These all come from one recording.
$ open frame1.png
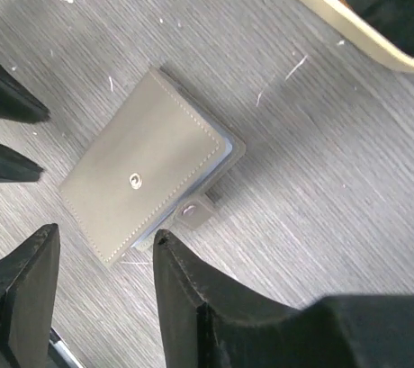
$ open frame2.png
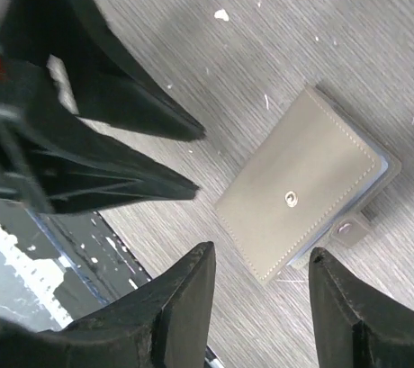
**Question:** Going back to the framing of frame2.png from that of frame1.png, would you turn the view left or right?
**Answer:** left

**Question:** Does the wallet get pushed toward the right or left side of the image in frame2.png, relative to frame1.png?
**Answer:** right

